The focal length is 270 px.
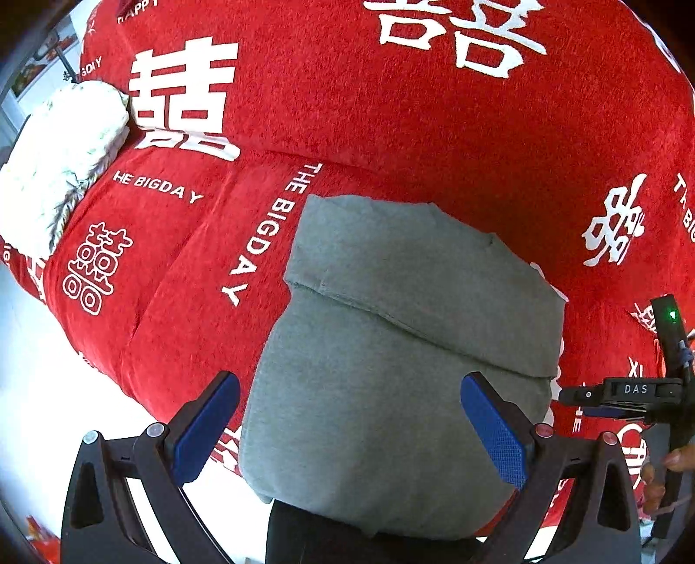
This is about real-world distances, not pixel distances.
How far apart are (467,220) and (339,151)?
0.248m

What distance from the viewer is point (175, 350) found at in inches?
12.34

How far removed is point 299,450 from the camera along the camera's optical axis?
0.900 feet

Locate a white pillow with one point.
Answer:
(65, 152)

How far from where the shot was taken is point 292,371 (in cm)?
30.1

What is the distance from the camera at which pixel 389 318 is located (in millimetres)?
328

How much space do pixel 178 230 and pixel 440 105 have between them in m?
0.465

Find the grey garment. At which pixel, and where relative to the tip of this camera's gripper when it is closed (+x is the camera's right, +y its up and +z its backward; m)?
(391, 347), offset (0.051, -0.030, -0.191)

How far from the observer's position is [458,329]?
332 mm

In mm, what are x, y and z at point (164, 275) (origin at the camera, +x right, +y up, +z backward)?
(-304, 32, -366)

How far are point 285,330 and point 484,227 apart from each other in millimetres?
369

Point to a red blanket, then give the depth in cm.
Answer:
(391, 130), 32.9 cm

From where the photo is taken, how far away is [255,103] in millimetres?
356

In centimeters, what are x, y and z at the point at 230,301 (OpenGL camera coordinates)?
(-16.0, -0.8, -33.8)

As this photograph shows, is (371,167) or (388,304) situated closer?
(388,304)

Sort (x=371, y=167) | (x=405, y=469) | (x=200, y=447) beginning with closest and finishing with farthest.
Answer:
(x=200, y=447) < (x=405, y=469) < (x=371, y=167)

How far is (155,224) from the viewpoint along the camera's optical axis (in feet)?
1.273

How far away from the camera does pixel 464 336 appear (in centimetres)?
32.9

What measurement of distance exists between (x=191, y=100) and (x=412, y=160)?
0.450 m

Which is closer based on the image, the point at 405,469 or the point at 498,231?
the point at 405,469
